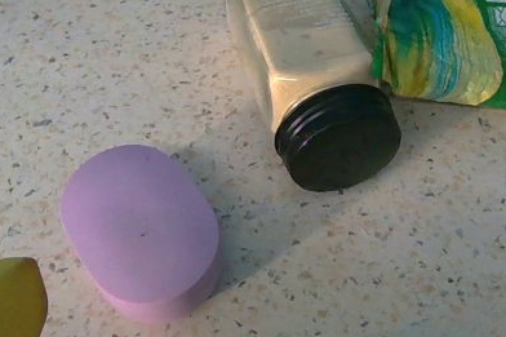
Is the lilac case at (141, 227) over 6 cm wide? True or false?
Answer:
false
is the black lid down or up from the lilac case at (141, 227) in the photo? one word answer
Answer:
up
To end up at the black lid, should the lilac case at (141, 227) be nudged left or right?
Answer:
right
